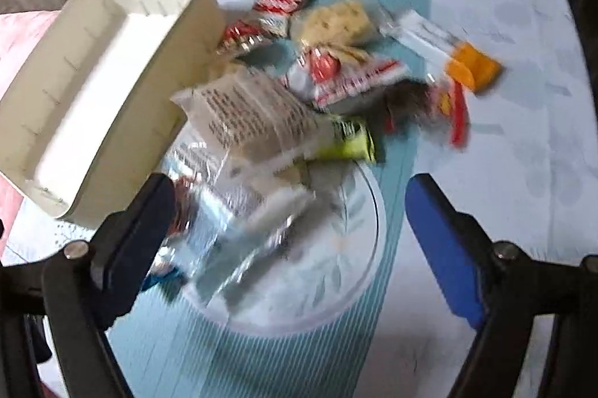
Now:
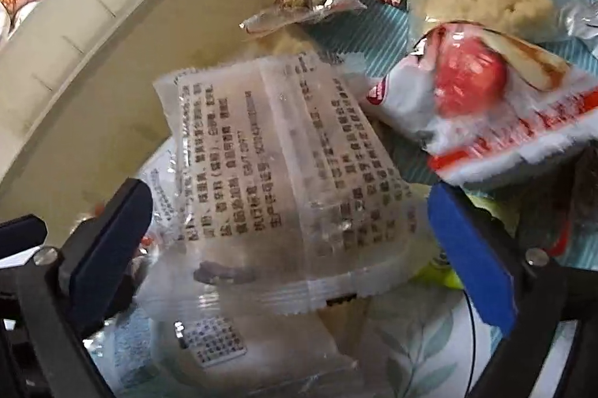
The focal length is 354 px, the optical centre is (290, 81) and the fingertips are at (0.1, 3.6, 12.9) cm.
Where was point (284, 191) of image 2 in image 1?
[265, 117]
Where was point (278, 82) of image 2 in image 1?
[244, 82]
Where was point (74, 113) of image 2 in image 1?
[119, 133]
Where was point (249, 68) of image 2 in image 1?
[228, 79]
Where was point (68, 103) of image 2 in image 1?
[116, 127]
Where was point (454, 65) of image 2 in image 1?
[317, 65]
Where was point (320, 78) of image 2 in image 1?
[261, 77]
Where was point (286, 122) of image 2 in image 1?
[254, 95]
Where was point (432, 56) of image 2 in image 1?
[307, 62]
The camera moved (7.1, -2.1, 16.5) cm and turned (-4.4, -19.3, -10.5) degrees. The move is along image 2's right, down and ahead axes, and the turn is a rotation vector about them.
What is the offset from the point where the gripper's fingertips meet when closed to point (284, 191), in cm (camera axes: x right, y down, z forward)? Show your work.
In image 1: (265, 117)
Lens distortion: small
With the camera's turn undone = (265, 117) rotated by (4.4, 19.3, 10.5) degrees = (382, 96)
Disparity in x = 382 - 284 = 98 px
Pixels from centre = 382 - 290 = 92 px
Depth = (focal length · move right - pixels from centre · move ahead) / disparity = (354 · 7.1 - 92 · 16.5) / 98 = (2513.4 - 1518) / 98 = 995.4 / 98 = 10.2 cm
Right of the camera = (x - centre x) · depth / focal length = (284 - 290) · 10.2 / 354 = -0.2 cm
Down from the camera = (y - centre y) · depth / focal length = (191 - 81) · 10.2 / 354 = 3.2 cm
Offset = (right, down, depth) - fingertips = (-0.2, 3.2, 10.2) - (0.1, 3.6, 12.9) = (-0.3, -0.4, -2.7) cm
If I closed now, would that point be between the fingertips? maybe
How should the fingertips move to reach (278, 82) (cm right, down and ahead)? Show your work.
In image 1: (244, 82)
Lens distortion: small
With the camera's turn undone = (244, 82) rotated by (4.4, 19.3, 10.5) degrees = (367, 57)
Disparity in x = 367 - 278 = 89 px
Pixels from centre = 367 - 290 = 77 px
Depth = (focal length · move right - pixels from centre · move ahead) / disparity = (354 · 7.1 - 77 · 16.5) / 89 = (2513.4 - 1270.5) / 89 = 1242.9 / 89 = 14.0 cm
Right of the camera = (x - centre x) · depth / focal length = (278 - 290) · 14.0 / 354 = -0.5 cm
Down from the camera = (y - centre y) · depth / focal length = (82 - 81) · 14.0 / 354 = 0.0 cm
Offset = (right, down, depth) - fingertips = (-0.5, 0.0, 14.0) - (0.1, 3.6, 12.9) = (-0.6, -3.6, 1.1) cm
If I closed now, would that point be between the fingertips? no
